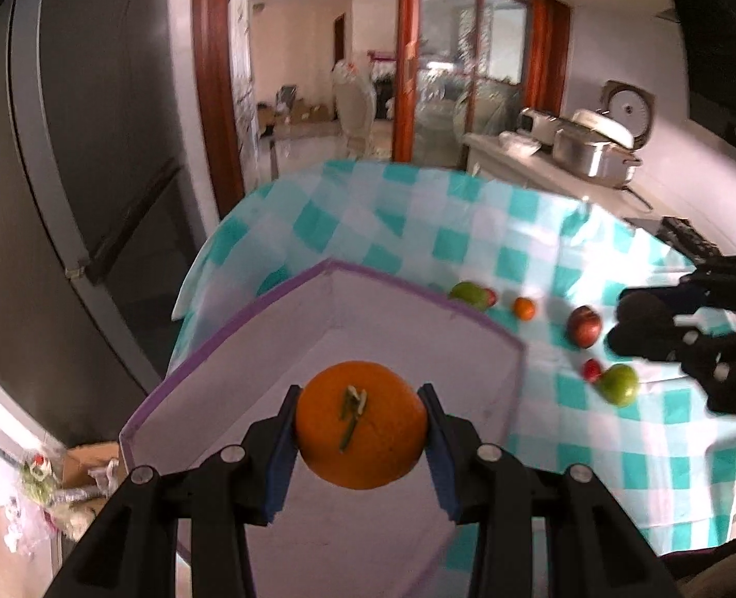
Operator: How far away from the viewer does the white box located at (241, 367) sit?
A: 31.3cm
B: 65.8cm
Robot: A
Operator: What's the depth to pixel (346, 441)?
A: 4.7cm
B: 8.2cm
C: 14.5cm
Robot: B
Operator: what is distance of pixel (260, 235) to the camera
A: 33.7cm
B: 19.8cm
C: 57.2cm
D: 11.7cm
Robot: A
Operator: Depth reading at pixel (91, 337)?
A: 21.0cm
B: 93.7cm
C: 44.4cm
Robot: C
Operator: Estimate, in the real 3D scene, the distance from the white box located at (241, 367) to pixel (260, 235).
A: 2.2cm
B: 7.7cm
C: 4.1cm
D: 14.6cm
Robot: D
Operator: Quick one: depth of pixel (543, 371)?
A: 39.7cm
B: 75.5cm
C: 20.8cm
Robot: A
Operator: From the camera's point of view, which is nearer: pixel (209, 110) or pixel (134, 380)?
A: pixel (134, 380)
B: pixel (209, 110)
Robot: A
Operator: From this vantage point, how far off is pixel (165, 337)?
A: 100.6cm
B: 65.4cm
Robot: B
